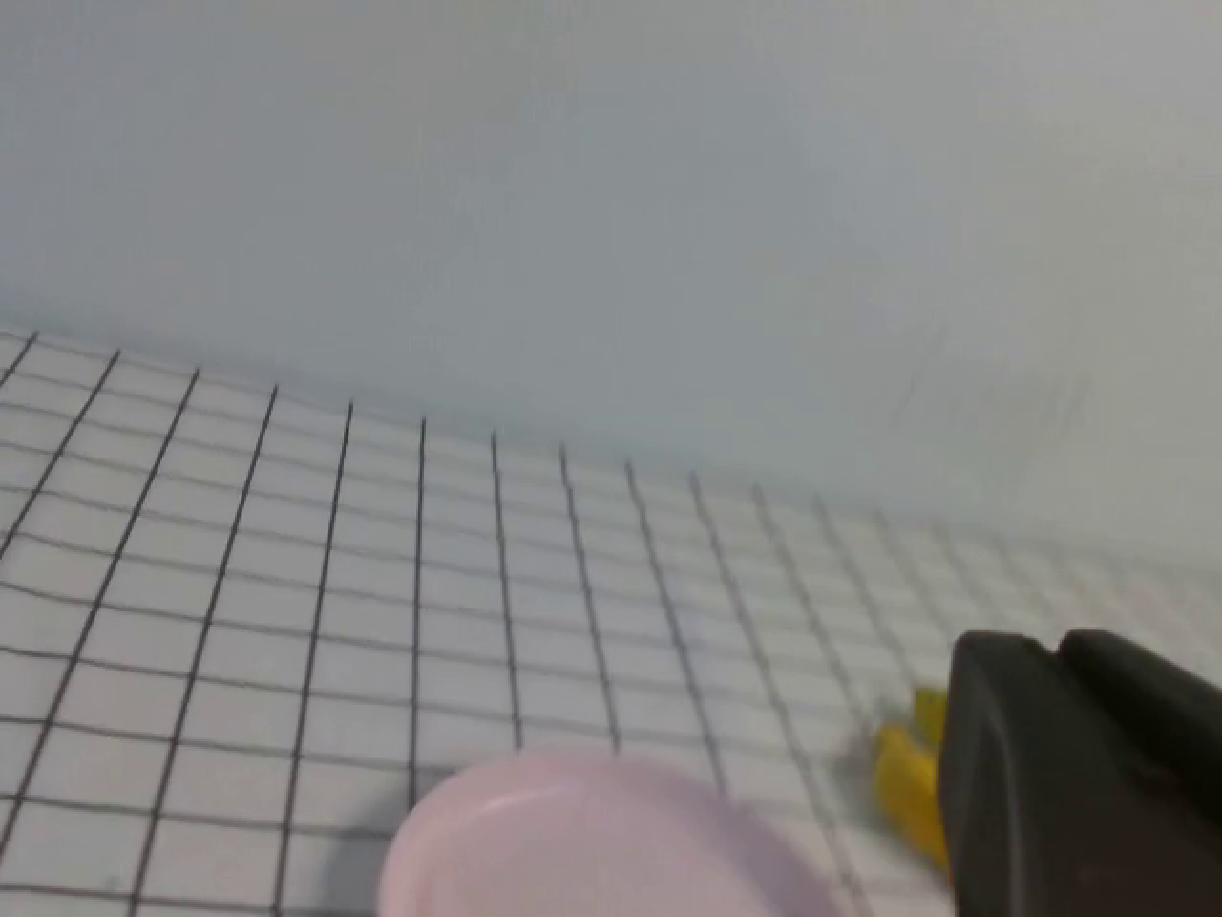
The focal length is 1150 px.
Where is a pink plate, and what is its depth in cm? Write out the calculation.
Position in the image: (573, 839)
Opposite edges: (398, 832), (774, 832)
Apparent size = 774 − 398 = 376 px
Actual size ≈ 15.7 cm
Depth = focal length × actual size / apparent size = 1150 × 15.7 / 376 = 48.0 cm
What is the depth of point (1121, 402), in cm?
81.4
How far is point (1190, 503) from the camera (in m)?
0.880
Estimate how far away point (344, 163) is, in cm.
64.5
